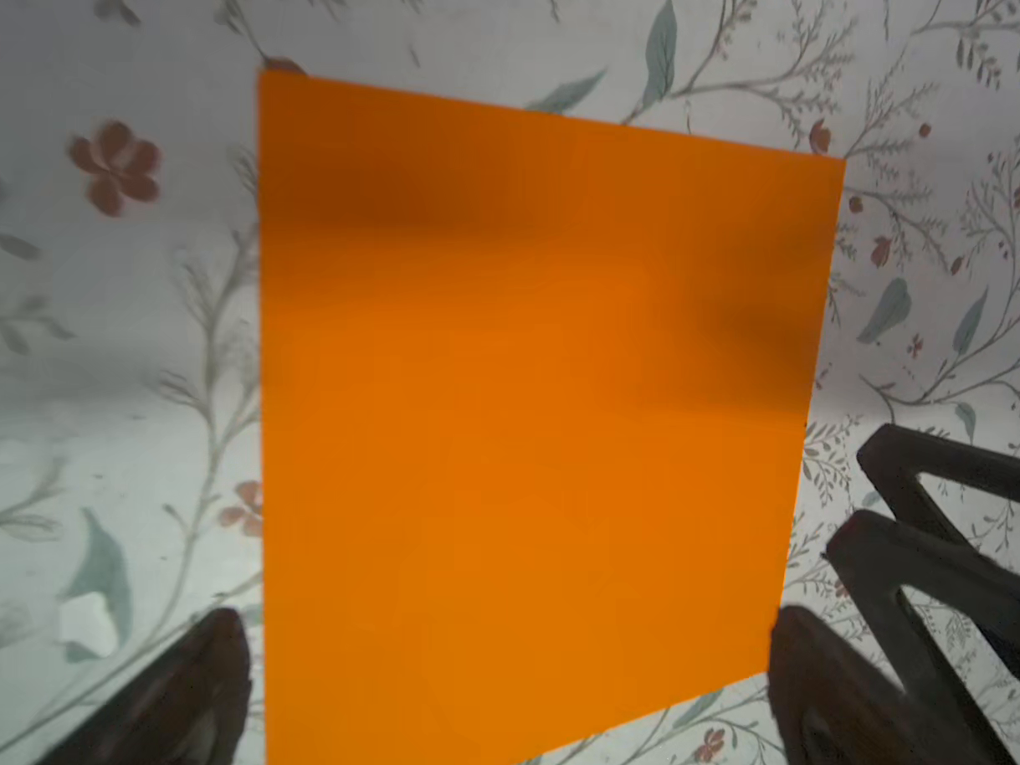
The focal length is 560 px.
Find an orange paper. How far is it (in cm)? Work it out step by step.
Location: (541, 290)
Edge pixels: (551, 115), (551, 747)
Apparent size = 747 - 115 = 632 px
Real size ≈ 19.5 cm
Depth = focal length · real size / apparent size = 560 · 19.5 / 632 = 17.3 cm
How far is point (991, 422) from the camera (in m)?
0.279
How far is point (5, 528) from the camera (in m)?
0.121
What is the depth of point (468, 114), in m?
0.146
